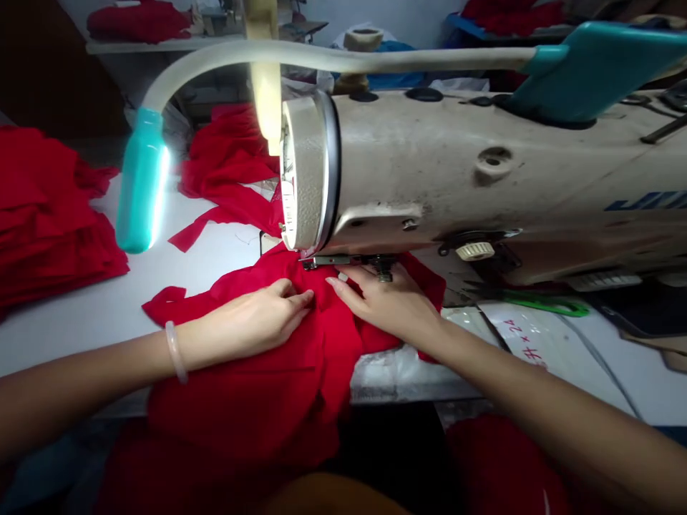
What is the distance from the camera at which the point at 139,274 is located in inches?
9.88

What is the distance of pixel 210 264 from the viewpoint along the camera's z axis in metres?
0.286

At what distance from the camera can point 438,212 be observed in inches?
5.05

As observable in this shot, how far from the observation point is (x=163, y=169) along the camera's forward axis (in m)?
0.361

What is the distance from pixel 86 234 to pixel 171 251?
0.339 ft

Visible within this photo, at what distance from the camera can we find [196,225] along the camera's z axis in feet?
1.033

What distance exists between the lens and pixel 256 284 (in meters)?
0.278

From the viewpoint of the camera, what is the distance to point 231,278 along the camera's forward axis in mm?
273

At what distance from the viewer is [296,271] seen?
31.0 cm

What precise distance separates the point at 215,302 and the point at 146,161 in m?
0.219

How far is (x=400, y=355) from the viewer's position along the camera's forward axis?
0.935 ft

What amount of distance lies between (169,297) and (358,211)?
0.271 meters

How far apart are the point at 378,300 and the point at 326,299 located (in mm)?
71

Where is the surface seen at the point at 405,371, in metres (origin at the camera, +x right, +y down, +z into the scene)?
(0.065, 0.169, 0.277)

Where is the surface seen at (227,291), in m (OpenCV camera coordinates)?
(-0.145, 0.058, 0.257)

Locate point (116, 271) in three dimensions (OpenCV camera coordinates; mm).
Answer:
(-302, 24, 229)

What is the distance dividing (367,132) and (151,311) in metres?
0.308
